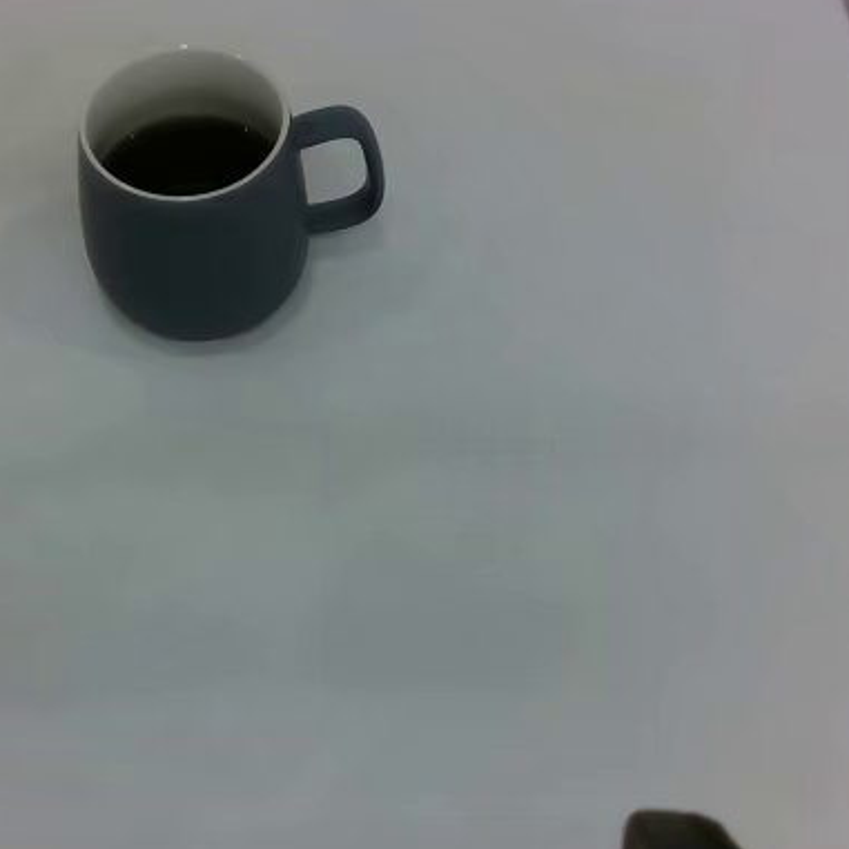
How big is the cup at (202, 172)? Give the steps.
Real size ≈ 10.9 cm
Endpoints: (111, 79), (301, 273)
Apparent size = √((301 − 111)² + (273 − 79)²) = 272 px
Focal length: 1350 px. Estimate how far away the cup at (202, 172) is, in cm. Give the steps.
Depth = focal length × real size / apparent size = 1350 × 10.9 / 272 = 54.1 cm
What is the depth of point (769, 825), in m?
0.48
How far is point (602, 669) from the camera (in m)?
0.51
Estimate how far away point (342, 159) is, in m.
0.63
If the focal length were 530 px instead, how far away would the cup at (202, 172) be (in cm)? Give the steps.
Depth = focal length × real size / apparent size = 530 × 10.9 / 272 = 21.2 cm
